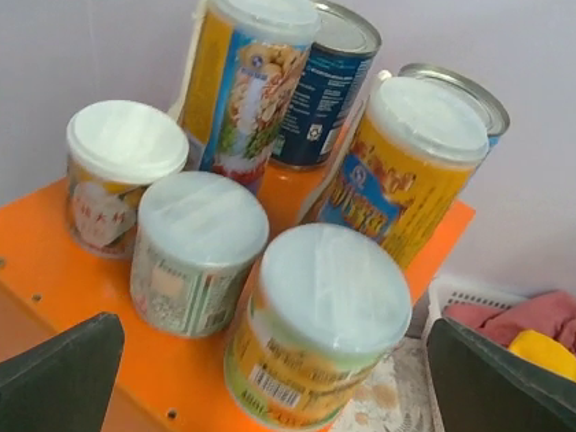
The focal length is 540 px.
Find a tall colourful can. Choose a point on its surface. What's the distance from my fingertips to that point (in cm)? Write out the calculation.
Where the fingertips would meet: pixel (268, 328), depth ≈ 14.9 cm
Tall colourful can: pixel (261, 24), depth ≈ 28.6 cm
Ahead = object depth − fingertip depth = 28.6 − 14.9 = 13.7 cm
Right of the fingertips ≈ -0.7 cm
Down from the fingertips ≈ -14.6 cm
Total distance = √(ahead² + right² + down²) = √(13.7² + (-0.7)² + (-14.6)²) = 20.0 cm
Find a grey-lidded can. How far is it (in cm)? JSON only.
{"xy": [347, 44], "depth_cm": 38.1}
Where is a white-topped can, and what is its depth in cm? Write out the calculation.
Position in the image: (203, 226)
Opposite edges: (166, 331), (218, 176)
Apparent span = √((218 − 166)² + (331 − 176)²) = 163 px
Real span ≈ 9.0 cm
Distance = focal length × real span / apparent span = 540 × 9.0 / 163 = 29.8 cm
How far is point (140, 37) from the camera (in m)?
0.533
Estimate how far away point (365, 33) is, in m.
0.403
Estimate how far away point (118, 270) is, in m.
0.322
